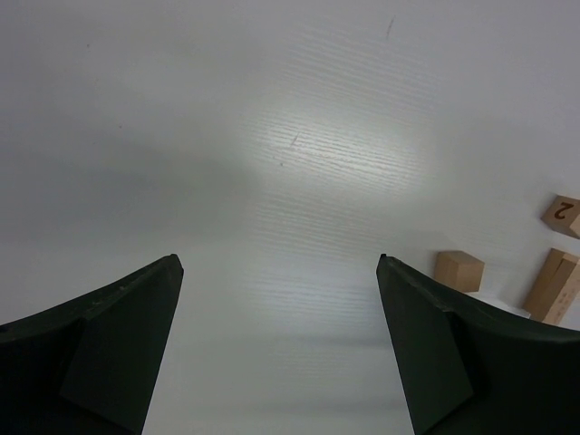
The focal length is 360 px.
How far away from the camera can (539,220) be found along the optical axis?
1.190 ft

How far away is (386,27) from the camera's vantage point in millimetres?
268

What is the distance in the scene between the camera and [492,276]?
369mm

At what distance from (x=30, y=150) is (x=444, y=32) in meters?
0.317

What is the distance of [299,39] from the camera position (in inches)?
10.07

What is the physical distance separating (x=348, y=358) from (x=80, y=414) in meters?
0.306

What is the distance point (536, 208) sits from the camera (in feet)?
1.172

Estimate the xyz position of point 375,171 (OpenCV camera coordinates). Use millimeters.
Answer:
(70, -39, 301)

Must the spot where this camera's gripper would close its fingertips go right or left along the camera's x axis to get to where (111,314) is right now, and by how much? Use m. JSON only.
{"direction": "left", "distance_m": 0.041}

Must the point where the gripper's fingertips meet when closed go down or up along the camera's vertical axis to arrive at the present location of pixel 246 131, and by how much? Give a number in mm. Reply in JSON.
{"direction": "up", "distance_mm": 83}

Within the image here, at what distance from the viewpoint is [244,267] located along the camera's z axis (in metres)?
0.296

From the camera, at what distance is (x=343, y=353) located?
0.348 meters

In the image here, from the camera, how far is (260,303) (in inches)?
12.18

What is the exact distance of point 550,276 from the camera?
1.226 feet

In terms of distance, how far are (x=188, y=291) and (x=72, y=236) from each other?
9.5 cm

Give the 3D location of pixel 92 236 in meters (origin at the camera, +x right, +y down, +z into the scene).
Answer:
(-0.148, 0.013, 0.260)

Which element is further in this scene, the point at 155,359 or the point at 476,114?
the point at 476,114

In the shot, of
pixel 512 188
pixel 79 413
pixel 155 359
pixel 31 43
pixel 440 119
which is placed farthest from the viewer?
pixel 512 188

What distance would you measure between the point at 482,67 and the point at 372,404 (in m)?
0.345

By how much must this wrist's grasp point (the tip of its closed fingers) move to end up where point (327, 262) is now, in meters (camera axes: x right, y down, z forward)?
(0.037, 0.021, 0.165)

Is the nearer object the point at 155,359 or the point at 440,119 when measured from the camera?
the point at 155,359

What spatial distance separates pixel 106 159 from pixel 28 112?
0.174 ft

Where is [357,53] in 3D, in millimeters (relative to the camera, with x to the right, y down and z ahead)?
(49, -125, 269)

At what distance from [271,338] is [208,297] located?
2.82 inches

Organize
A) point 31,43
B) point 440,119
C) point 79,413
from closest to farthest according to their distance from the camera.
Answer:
point 79,413
point 31,43
point 440,119

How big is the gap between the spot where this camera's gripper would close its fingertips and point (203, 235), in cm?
14.6

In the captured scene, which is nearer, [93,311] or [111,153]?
[93,311]
